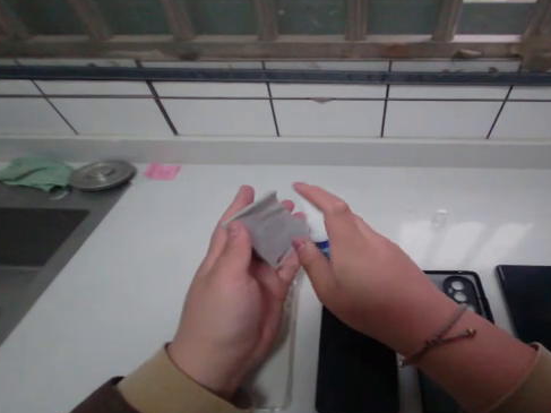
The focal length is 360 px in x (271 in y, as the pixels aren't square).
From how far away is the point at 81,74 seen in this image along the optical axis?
1.616ft

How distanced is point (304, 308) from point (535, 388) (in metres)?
0.209

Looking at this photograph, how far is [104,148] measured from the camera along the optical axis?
0.611 metres

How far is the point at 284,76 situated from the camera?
43.9 cm

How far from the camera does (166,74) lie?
0.469 meters

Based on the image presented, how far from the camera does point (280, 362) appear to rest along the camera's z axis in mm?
337

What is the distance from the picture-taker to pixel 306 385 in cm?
31.4

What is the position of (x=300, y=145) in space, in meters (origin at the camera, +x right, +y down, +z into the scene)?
(0.039, -0.120, 0.531)

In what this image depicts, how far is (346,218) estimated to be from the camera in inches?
10.66

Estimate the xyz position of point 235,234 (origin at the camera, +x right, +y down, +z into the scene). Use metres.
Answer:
(-0.029, 0.029, 0.295)

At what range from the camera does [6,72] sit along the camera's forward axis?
512mm

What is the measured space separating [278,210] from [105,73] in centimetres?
33.8

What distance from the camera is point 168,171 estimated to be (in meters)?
0.581

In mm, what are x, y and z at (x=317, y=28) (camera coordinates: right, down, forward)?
(59, -327, 484)

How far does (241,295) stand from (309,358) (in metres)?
0.131

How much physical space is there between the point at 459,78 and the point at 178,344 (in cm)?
44.8
